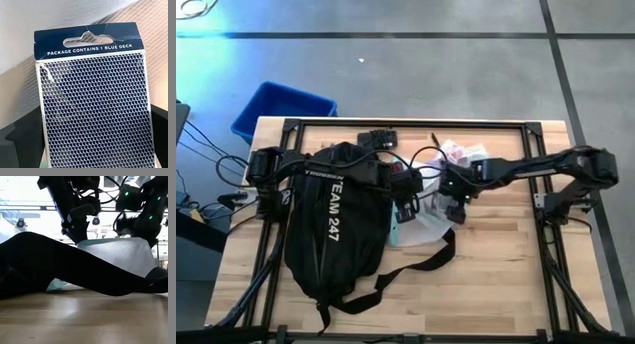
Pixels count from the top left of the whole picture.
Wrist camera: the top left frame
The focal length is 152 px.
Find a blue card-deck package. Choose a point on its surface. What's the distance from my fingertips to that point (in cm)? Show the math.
Where the fingertips would meet: pixel (97, 110), depth ≈ 10.9 cm
Blue card-deck package: pixel (94, 102), depth ≈ 9.6 cm
Forward = object depth − fingertip depth = 9.6 − 10.9 = -1.3 cm
Right of the fingertips ≈ -0.3 cm
Down from the fingertips ≈ -0.7 cm
Distance = √(forward² + right² + down²) = √((-1.3)² + (-0.3)² + (-0.7)²) = 1.5 cm
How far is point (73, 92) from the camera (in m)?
0.095
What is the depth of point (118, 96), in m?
0.097
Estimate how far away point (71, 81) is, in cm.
9.5
